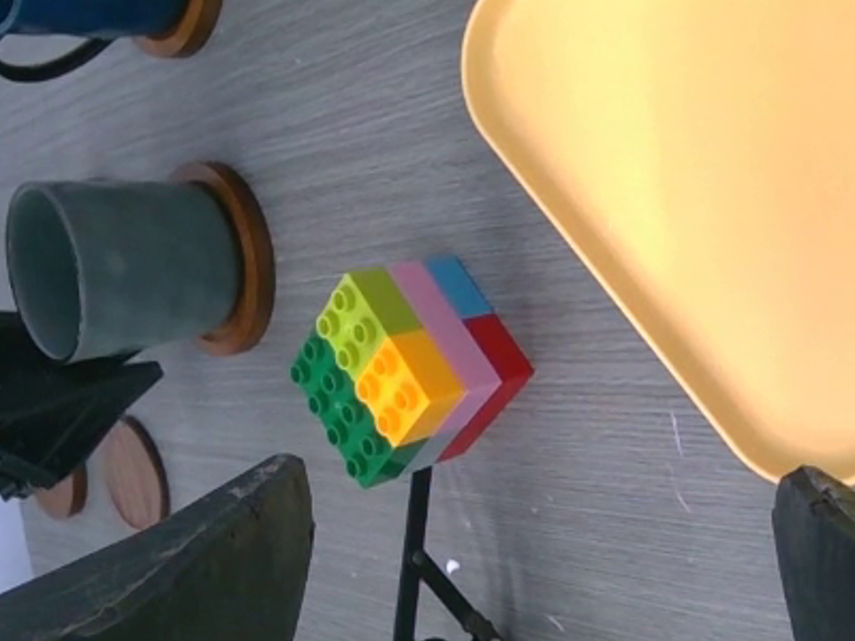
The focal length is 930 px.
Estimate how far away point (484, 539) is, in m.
0.421
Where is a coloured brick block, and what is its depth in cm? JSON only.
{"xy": [407, 370], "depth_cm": 34.6}
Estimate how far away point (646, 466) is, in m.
0.352
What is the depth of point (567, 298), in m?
0.363
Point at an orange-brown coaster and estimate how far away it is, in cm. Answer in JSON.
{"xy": [244, 248], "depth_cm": 48.6}
